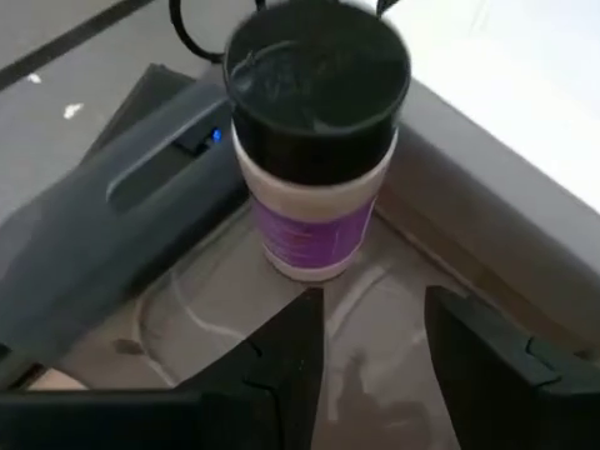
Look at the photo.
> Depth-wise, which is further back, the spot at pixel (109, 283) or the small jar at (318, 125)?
the spot at pixel (109, 283)
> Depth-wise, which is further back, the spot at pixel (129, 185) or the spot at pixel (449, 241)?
the spot at pixel (449, 241)
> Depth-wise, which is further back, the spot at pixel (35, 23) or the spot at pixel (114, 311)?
the spot at pixel (35, 23)
